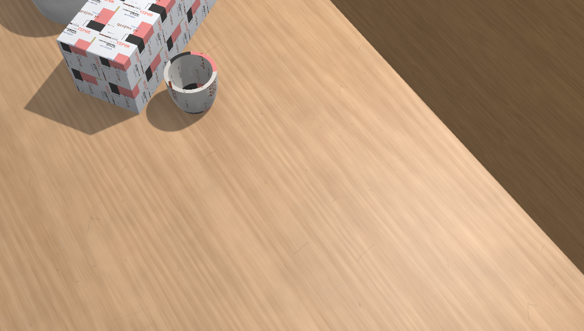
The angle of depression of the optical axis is 59°.
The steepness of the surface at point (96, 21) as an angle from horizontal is 0°.
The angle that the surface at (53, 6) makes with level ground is 81°.
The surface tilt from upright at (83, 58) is 0°.
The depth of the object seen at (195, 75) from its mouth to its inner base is 4.8 cm.
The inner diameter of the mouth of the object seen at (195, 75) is 5.1 cm.
